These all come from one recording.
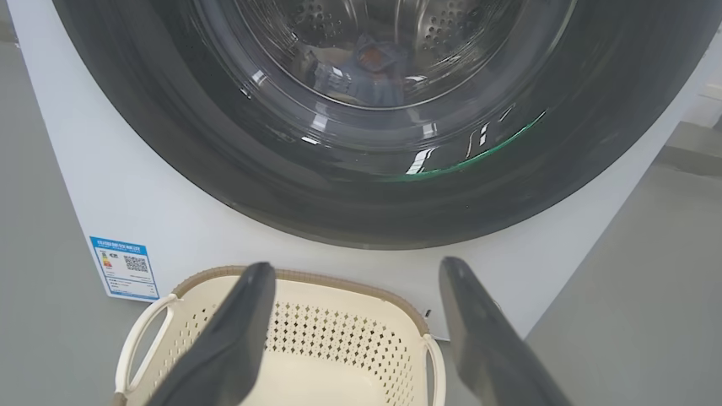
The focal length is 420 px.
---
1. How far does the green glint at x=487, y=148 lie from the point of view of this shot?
35.8 centimetres
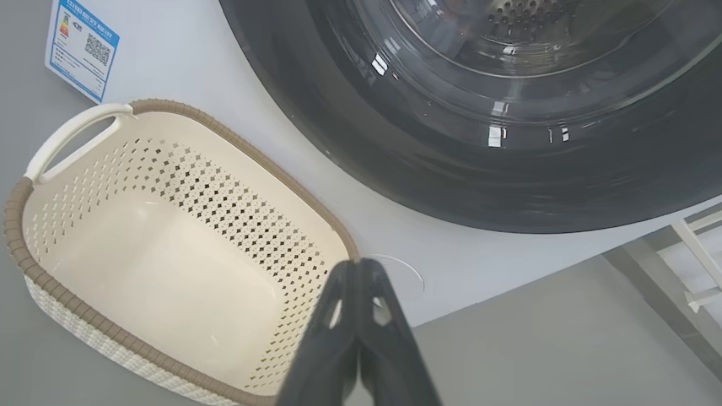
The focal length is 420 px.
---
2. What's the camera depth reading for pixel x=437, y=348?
65.6 centimetres
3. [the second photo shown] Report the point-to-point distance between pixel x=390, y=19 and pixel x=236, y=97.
16.9 centimetres
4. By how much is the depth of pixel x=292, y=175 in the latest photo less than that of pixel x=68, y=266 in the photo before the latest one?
12.5 centimetres
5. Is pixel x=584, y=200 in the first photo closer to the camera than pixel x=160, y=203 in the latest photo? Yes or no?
yes
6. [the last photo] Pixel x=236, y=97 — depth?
41.0 centimetres
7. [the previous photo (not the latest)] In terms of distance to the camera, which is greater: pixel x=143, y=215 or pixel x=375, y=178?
pixel x=143, y=215
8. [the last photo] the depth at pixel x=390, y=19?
34.4 centimetres
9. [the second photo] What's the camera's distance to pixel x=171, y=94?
43.0 centimetres
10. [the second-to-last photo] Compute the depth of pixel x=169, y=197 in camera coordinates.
42.9 centimetres
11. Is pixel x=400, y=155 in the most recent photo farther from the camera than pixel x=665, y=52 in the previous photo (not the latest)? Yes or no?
yes
